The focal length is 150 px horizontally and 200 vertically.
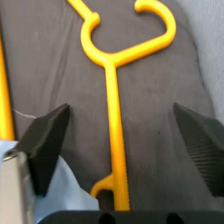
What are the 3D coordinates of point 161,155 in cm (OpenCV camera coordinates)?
(4.8, 3.1, 14.6)

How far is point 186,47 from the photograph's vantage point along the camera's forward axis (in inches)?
7.50

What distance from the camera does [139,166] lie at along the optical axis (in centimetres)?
14.2

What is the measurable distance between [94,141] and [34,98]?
0.069 metres

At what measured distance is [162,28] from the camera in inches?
7.46

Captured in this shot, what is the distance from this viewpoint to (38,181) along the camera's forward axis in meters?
0.081

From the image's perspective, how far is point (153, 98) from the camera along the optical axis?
160 mm

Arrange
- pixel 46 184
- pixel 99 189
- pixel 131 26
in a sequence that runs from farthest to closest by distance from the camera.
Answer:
pixel 131 26, pixel 99 189, pixel 46 184

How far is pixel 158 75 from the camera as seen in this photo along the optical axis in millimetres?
169

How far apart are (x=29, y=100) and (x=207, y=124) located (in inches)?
6.01

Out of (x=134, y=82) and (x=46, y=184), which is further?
(x=134, y=82)

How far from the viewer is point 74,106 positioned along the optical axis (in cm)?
15.0

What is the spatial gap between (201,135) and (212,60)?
0.368 feet

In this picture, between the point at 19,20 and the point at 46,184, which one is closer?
the point at 46,184

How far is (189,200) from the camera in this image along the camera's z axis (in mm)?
138

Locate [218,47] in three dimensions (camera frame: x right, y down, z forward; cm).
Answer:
(12.1, -5.5, 17.5)

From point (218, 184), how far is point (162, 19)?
0.161 meters
